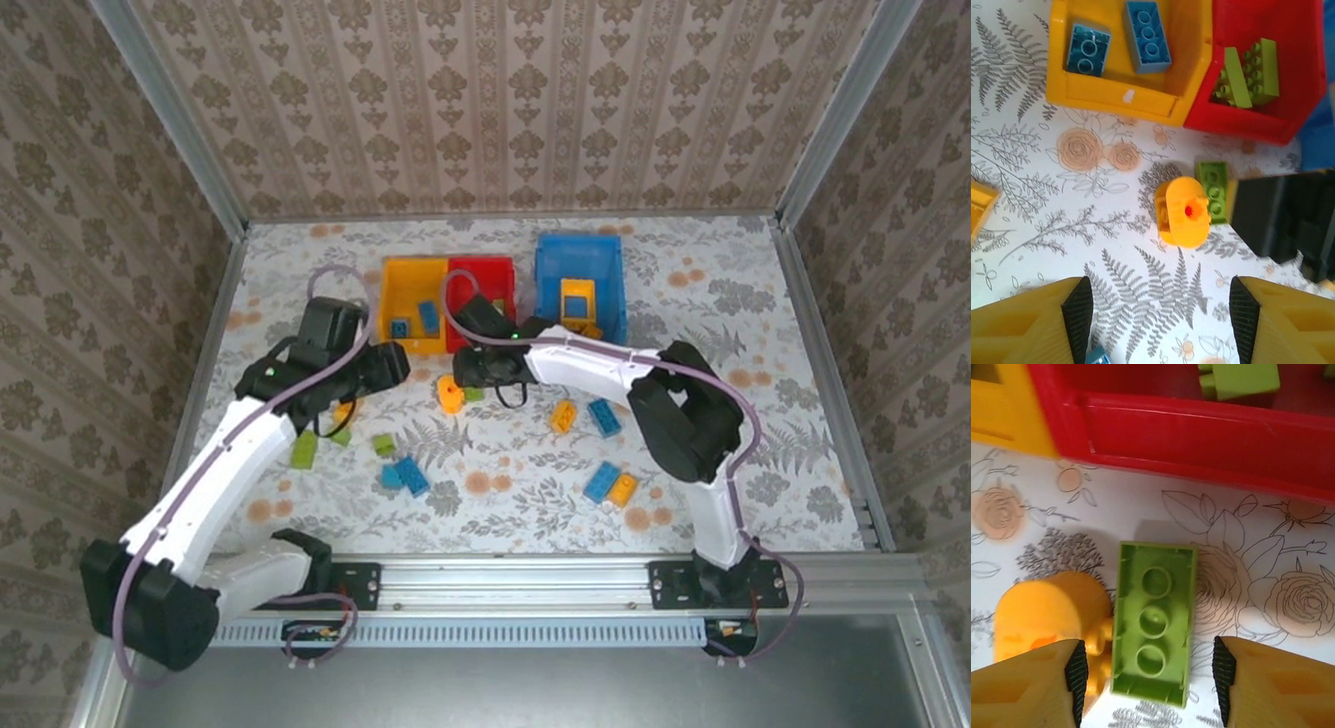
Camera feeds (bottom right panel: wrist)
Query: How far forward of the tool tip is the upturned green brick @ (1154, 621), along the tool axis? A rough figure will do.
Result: 3 cm ahead.
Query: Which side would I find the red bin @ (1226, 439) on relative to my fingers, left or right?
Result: Right!
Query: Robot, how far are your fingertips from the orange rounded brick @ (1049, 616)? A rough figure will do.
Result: approx 5 cm
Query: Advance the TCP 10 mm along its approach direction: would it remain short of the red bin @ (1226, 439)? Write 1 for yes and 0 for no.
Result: 1
